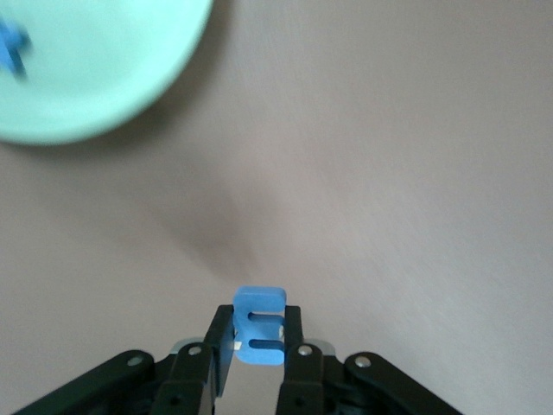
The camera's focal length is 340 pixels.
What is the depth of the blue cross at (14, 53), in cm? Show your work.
Real size: about 2.6 cm
Edge pixels: (14, 24), (14, 73)
Apparent size = 73 - 24 = 49 px
Depth = focal length * real size / apparent size = 340 * 2.6 / 49 = 18.0 cm
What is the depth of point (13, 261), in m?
0.215
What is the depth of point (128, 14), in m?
0.185
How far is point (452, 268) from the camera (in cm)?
21.7
